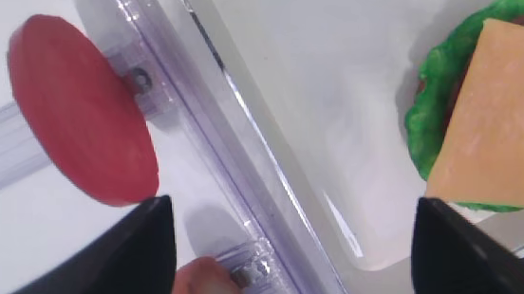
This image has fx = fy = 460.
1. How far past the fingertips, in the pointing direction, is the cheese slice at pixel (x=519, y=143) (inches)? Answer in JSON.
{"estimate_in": 3.5}
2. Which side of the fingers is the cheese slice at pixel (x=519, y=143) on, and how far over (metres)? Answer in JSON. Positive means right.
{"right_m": 0.103}
